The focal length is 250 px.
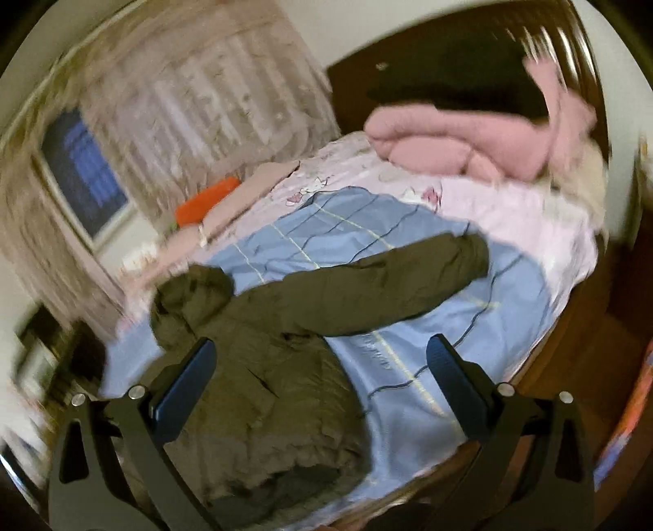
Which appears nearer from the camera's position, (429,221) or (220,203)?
(429,221)

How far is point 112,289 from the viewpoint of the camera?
141.8 cm

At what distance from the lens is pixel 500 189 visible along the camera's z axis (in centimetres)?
44.0

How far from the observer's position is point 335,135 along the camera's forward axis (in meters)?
1.713

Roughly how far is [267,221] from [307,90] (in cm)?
122.2

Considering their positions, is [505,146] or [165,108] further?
[165,108]

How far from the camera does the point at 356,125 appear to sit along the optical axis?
160.6cm

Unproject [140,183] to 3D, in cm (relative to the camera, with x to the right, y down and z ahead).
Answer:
(-122.9, -55.7, 128.7)

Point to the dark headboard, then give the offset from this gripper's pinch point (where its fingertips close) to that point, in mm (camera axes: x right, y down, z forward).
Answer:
(354, 85), offset (204, -1247, 1231)

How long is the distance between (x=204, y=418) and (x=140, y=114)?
1.782 metres

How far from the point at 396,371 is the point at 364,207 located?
480mm

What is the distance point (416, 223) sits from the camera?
20.43 inches

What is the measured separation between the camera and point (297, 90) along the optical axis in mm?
1486

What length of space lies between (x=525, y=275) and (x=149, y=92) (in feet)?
6.598

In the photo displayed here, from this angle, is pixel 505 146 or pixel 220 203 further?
pixel 220 203

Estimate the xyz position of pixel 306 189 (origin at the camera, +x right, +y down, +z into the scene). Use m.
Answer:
(-0.072, -0.329, 1.042)

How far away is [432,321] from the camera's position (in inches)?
13.29

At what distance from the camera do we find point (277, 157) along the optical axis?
5.348 feet
